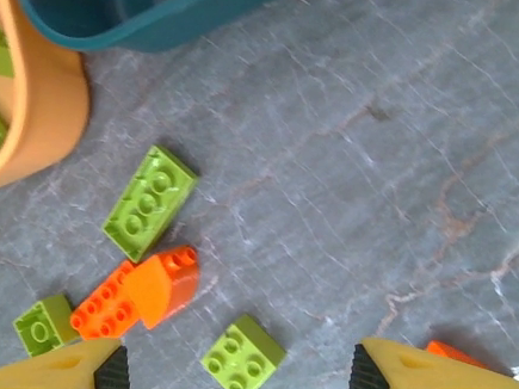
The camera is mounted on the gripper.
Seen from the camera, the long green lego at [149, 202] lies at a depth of 274 mm.
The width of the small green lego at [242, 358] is 36 mm.
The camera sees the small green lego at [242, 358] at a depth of 242 mm.
